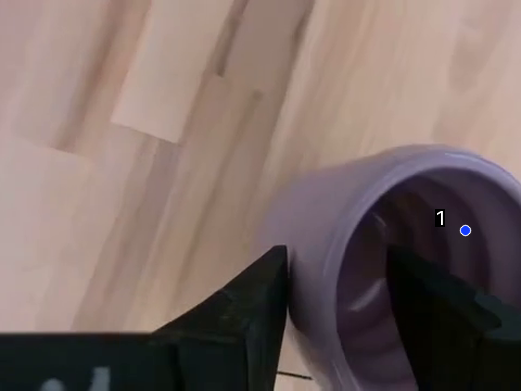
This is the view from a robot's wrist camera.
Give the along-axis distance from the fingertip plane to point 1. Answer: Roughly 2.3 centimeters ahead of the tips.
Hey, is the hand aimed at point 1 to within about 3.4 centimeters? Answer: no
